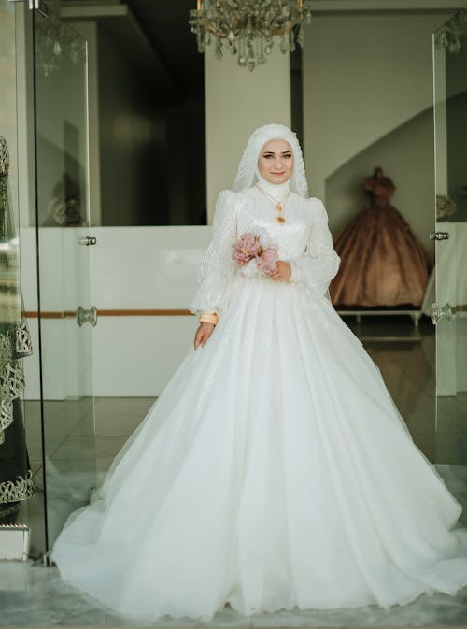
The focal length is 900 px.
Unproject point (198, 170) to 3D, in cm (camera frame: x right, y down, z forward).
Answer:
(-65, -267, 1675)

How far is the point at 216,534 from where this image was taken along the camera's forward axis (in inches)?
119

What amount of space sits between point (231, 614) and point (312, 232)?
1539 millimetres

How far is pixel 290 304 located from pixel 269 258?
0.27 m

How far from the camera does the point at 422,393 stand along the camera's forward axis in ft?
22.5

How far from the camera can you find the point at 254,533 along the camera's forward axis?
3.01 metres

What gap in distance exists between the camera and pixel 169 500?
310cm

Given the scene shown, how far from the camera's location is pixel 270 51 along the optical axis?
6031 mm

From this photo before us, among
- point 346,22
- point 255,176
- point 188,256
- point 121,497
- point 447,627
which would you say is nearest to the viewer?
point 447,627

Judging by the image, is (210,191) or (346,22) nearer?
(210,191)

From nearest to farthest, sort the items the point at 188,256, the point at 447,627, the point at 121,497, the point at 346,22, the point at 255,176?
the point at 447,627 < the point at 121,497 < the point at 255,176 < the point at 188,256 < the point at 346,22

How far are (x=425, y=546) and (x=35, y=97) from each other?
2.16m

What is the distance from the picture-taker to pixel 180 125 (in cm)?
1638

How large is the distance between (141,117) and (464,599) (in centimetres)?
1060

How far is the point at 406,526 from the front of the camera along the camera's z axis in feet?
10.7

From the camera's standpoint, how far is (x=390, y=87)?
34.2ft

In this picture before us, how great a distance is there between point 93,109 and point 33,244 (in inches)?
112

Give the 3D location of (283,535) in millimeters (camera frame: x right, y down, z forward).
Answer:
(168, 742, 3041)

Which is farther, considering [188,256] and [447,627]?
[188,256]

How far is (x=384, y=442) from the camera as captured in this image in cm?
334

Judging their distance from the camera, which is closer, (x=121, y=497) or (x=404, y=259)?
(x=121, y=497)

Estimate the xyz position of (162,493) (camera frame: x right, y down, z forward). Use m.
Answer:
(-0.25, 0.64, 3.22)

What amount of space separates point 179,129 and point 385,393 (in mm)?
13438
